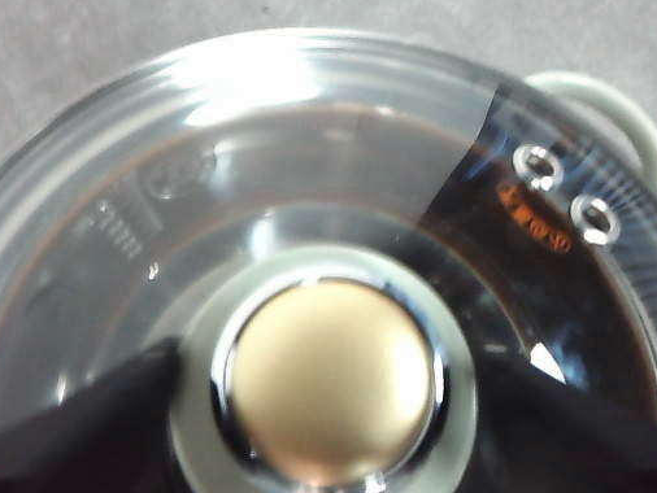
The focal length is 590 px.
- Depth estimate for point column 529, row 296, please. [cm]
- I'd say 19.4 cm.
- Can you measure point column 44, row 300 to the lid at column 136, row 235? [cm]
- ~3.3 cm
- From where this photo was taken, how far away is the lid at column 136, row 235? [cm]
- The lid at column 136, row 235 sits about 18.9 cm away.
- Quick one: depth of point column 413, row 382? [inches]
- The depth is 4.5 in.
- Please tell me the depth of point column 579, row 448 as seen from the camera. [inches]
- It's 3.6 in away.
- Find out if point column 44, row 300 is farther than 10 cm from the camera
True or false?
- True.
